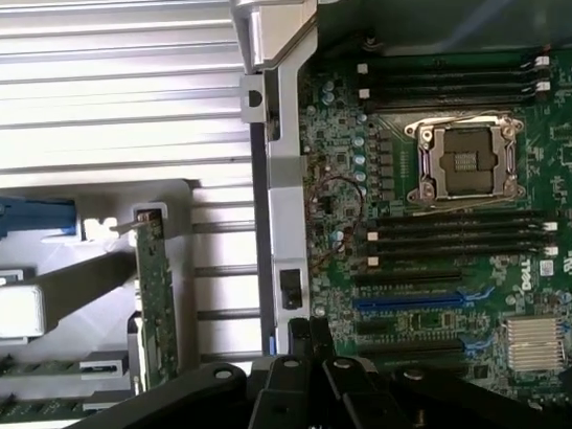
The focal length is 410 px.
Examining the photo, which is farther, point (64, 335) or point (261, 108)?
point (64, 335)

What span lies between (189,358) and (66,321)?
0.114 metres

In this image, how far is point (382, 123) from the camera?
0.347 metres

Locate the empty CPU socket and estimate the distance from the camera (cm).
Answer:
[465, 161], 34.9 cm

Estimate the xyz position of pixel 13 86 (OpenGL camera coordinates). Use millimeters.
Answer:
(-245, 115, -360)

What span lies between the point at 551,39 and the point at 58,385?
0.505m

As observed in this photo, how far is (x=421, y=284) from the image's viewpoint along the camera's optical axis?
35.2cm

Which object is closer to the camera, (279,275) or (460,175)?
(279,275)

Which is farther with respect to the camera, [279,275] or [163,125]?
[163,125]

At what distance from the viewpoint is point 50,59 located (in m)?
0.359

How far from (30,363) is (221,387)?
0.350 m

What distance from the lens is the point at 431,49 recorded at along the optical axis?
13.45 inches

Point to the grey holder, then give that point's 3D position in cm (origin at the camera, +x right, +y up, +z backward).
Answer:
(90,270), at (-14.2, -4.1, -29.5)

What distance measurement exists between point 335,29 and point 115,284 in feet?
0.858

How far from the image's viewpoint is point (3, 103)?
360 millimetres

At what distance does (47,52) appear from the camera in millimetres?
359

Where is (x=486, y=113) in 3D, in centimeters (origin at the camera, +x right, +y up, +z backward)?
(16.9, 8.5, -34.7)

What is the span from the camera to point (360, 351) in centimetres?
35.3

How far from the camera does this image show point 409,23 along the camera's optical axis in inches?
11.45
